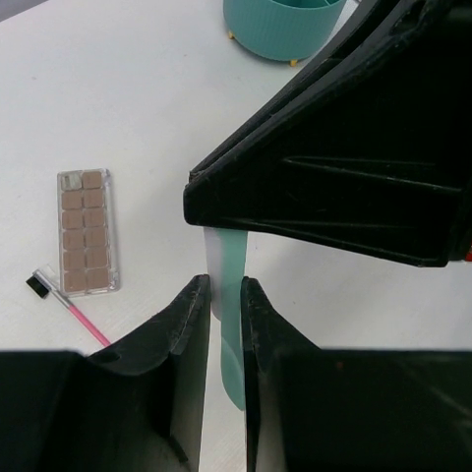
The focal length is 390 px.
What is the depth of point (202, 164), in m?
0.125
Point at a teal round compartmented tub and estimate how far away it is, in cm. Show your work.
Position in the image: (280, 29)
Endpoints: (230, 32), (330, 32)
Apparent size = 330 - 230 = 100 px
Physical size: about 12.1 cm
Distance from the camera = focal length * physical size / apparent size = 390 * 12.1 / 100 = 47.2 cm
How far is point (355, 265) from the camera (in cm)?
41.8
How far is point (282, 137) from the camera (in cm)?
10.4
